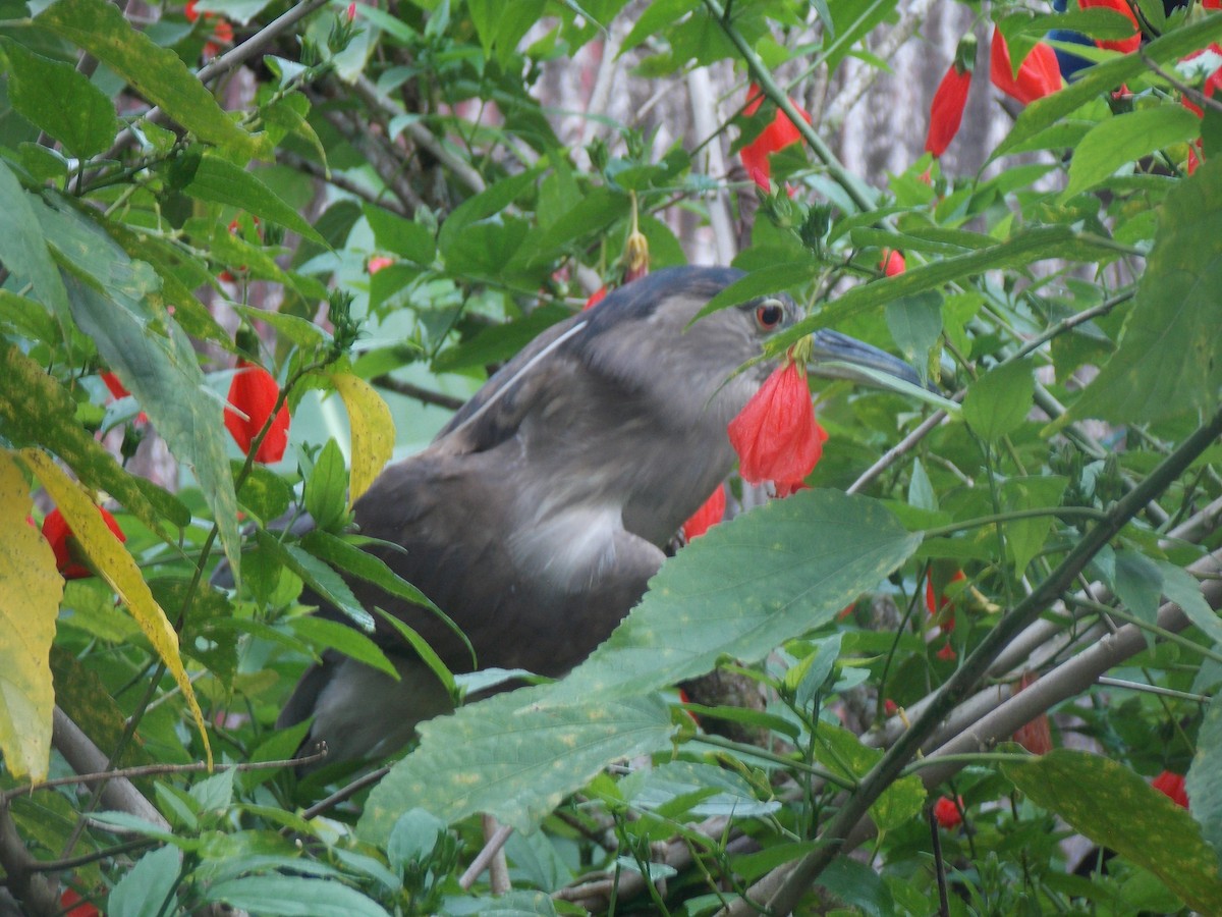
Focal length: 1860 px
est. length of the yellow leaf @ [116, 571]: 11.0 centimeters.
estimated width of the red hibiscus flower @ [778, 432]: 4.3 centimeters.
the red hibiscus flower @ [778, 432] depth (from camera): 81.3 centimeters.
